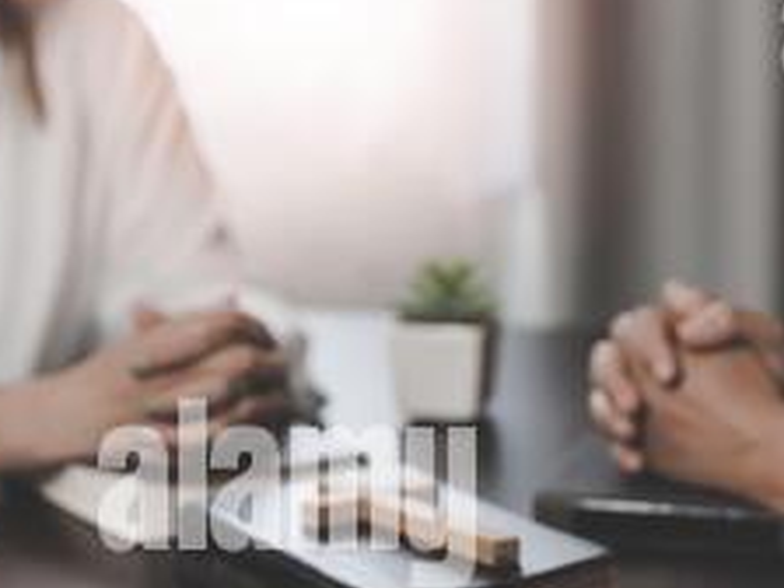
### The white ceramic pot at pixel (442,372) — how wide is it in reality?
Roughly 0.08 m.

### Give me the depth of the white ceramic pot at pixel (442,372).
Roughly 1.90 m.

